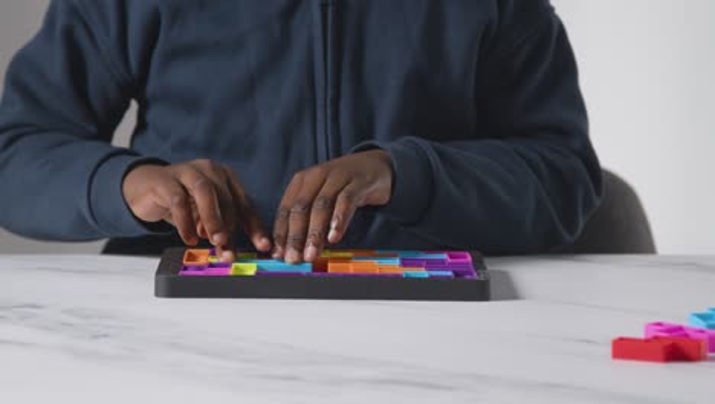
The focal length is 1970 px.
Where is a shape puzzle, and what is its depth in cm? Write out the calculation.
Location: (326, 276)
Edges: (158, 276), (488, 276)
Size in the image = 488 - 158 = 330 px
Real size ≈ 25.8 cm
Depth = focal length · real size / size in the image = 1970 · 25.8 / 330 = 154.0 cm
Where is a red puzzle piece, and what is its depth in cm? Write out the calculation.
Location: (659, 349)
Edges: (611, 348), (706, 349)
Size in the image = √((706 - 611)² + (349 - 348)²) = 95 px
Real size ≈ 6.4 cm
Depth = focal length · real size / size in the image = 1970 · 6.4 / 95 = 132.7 cm
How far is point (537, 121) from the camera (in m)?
2.028
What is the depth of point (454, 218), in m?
1.866
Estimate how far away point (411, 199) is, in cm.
179.9
